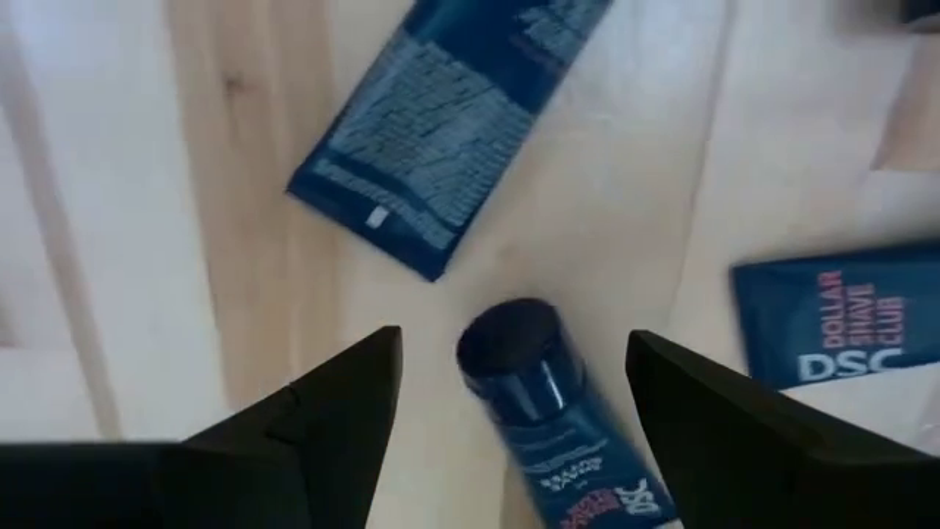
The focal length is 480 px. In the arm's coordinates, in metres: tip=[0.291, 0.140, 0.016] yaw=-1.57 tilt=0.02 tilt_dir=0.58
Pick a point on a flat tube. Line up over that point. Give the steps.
Flat tube: at (439, 125)
Where the gripper would land: (512, 324)
Offset right in the image ≈ -0.018 m
Offset up in the image ≈ 0.048 m
Image right, in the arm's axes = (cos(yaw), sin(yaw)) = (cos(-1.57), sin(-1.57)) = (0.001, -1.000)
Image up, in the arm's axes = (-sin(yaw), cos(yaw)) = (1.000, 0.001)
Move = offset right * image right + offset up * image up = -0.018 * (0.001, -1.000) + 0.048 * (1.000, 0.001) = (0.048, 0.018) m
New position = tip + move = (0.291, 0.140) + (0.048, 0.018) = (0.339, 0.158) m
Distance to move = sqrt(0.048^2 + 0.018^2) = 0.051 m
Lined up to begin with (within 0.02 m)? 0.051 >= 0.02, so no
